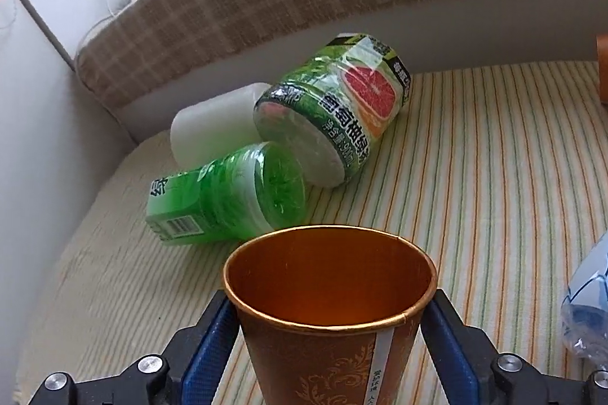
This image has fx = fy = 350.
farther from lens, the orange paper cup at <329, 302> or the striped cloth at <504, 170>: The striped cloth.
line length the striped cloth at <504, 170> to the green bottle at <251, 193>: 16.0 cm.
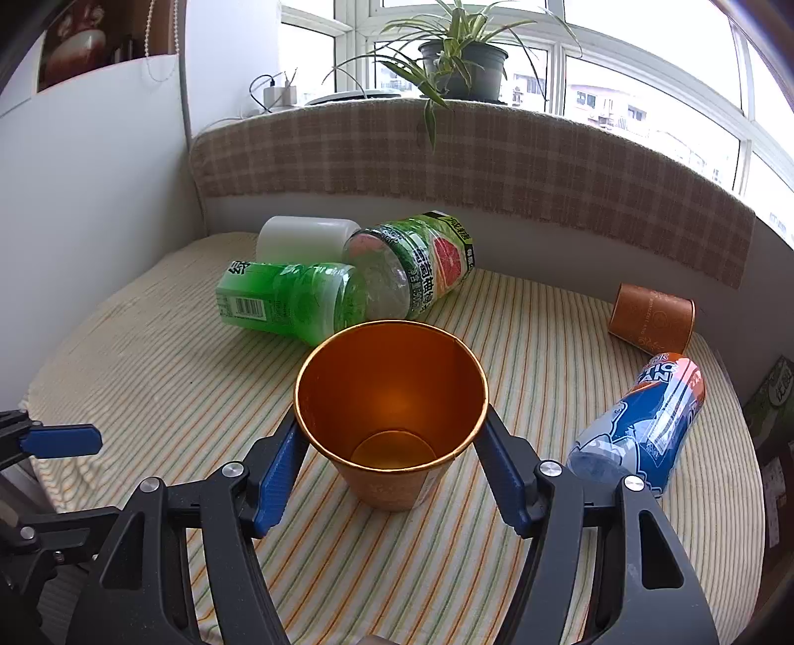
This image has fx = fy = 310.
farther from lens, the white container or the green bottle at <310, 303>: The white container.
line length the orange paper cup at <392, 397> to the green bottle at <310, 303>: 8.9 cm.
